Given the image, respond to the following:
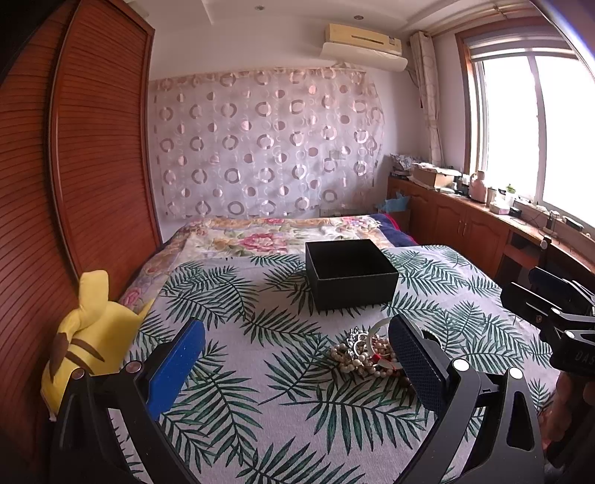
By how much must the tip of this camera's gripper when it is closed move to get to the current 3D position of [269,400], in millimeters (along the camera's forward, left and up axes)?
(74, 29, -119)

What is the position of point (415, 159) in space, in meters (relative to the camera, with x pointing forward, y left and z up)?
(1.995, -1.220, 0.968)

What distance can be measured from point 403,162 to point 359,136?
0.512m

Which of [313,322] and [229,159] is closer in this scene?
[313,322]

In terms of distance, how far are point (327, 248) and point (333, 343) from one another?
0.629ft

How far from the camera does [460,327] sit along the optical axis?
274 millimetres

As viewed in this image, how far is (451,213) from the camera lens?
4.613ft

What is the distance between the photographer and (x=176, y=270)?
443mm

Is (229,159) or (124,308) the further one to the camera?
(229,159)

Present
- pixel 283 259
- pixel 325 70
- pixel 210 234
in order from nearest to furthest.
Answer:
pixel 283 259
pixel 210 234
pixel 325 70

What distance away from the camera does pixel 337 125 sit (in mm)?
1938

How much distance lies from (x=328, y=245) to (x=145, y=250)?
111.6 cm

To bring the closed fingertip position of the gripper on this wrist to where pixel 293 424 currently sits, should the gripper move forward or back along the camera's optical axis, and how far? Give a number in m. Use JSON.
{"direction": "forward", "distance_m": 0.049}

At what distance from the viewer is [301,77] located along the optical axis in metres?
1.694

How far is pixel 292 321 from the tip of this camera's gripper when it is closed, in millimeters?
196

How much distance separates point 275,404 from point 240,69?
2391mm

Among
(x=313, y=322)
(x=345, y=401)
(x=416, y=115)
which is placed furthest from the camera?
(x=416, y=115)

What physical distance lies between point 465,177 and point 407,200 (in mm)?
615

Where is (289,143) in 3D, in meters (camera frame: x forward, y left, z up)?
(1.977, 0.070, 1.026)

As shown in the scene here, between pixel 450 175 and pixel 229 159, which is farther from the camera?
pixel 229 159

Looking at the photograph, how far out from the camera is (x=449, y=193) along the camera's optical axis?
4.849 ft

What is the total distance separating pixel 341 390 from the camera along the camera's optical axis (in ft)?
0.702

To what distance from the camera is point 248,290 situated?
1.263 ft

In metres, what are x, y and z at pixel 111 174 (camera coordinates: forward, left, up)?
(0.725, 0.832, 0.353)

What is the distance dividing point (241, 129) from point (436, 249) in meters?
1.955

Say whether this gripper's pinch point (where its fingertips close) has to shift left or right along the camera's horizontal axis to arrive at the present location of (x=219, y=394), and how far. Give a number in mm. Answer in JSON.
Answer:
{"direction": "left", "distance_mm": 85}

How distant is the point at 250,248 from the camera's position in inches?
46.65
